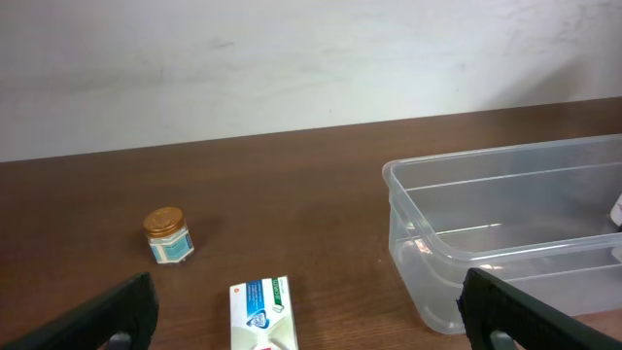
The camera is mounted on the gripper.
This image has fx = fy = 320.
EE-frame vertical error the box at (259, 311): 14 cm down
end effector advance needed to reach the box at (259, 311): 11 cm
the box at (259, 311) L-R distance from jaws: 4 cm left
